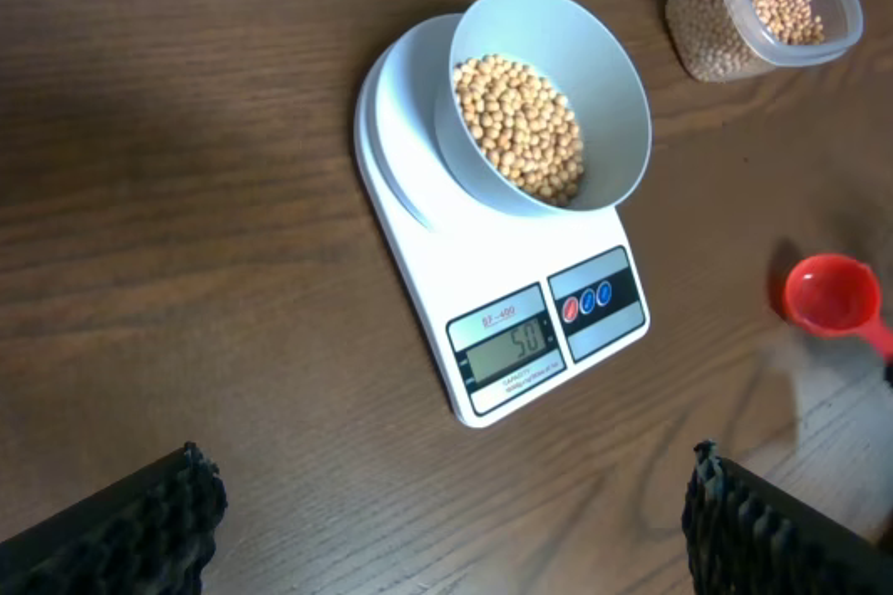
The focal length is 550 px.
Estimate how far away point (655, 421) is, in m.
0.371
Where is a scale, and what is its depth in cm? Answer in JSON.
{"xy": [523, 284], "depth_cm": 31.6}
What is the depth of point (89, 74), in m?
0.257
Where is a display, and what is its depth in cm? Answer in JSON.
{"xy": [515, 344], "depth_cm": 31.2}
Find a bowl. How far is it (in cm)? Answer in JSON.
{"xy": [533, 27], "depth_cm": 29.8}
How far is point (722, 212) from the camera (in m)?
0.442
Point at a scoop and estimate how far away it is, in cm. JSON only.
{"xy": [831, 299], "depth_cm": 44.3}
